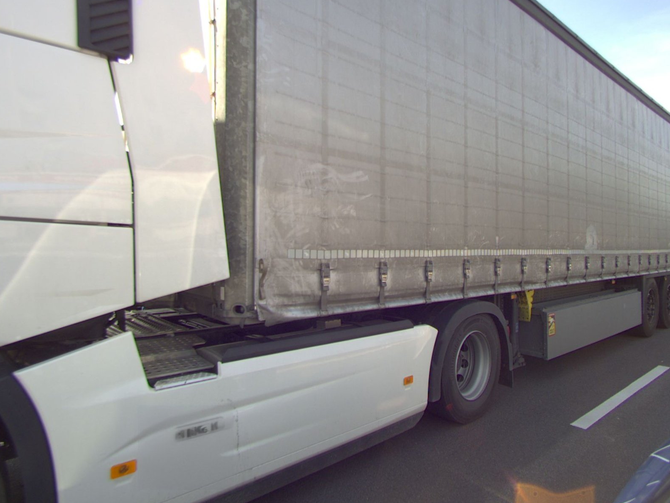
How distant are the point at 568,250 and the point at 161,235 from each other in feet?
14.9

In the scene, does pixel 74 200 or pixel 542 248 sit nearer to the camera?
pixel 74 200

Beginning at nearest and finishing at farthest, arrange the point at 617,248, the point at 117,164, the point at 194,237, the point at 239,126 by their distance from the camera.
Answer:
1. the point at 117,164
2. the point at 194,237
3. the point at 239,126
4. the point at 617,248

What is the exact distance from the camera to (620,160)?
6019 mm

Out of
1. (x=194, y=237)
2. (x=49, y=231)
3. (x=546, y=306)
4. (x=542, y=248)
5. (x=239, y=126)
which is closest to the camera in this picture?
(x=49, y=231)

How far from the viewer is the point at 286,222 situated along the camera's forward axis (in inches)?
93.8

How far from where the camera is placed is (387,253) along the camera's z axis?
2813mm

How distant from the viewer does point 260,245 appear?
7.45 feet

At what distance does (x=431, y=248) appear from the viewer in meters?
3.13

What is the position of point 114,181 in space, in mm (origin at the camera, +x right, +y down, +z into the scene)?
(-977, -296, 1830)

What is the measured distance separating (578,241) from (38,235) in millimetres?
5313

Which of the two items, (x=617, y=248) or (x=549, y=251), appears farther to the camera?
(x=617, y=248)

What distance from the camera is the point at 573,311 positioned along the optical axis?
16.8 feet

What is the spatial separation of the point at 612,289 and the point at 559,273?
10.7 feet

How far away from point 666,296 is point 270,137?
28.8 ft

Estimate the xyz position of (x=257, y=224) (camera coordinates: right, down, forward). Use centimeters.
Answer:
(-43, -14, 228)

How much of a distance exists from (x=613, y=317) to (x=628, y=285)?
1.63 m

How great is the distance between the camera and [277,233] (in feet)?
7.76

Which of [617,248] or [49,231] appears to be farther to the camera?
[617,248]

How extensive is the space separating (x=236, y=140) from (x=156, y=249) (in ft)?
2.33

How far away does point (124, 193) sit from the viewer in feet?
6.10

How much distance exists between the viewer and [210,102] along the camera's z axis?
2.03 meters

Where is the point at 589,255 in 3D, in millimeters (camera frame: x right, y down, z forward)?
(3122, 47, 5237)
